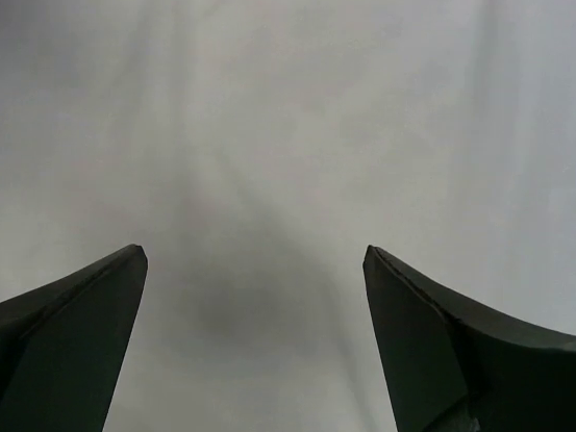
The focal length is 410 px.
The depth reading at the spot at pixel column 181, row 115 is 27.7cm.
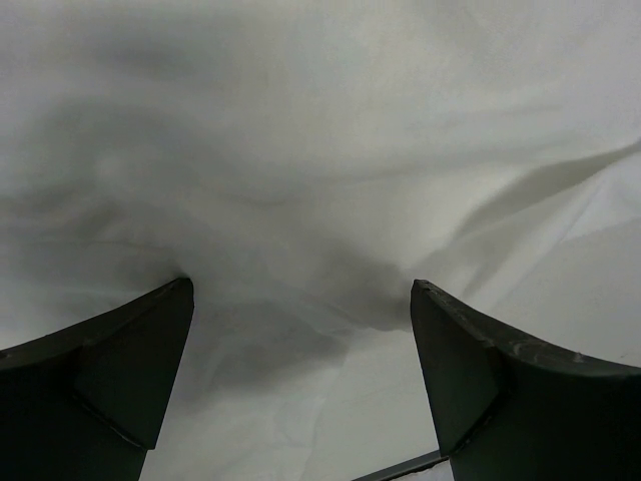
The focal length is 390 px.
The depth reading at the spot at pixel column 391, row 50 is 12.6cm.
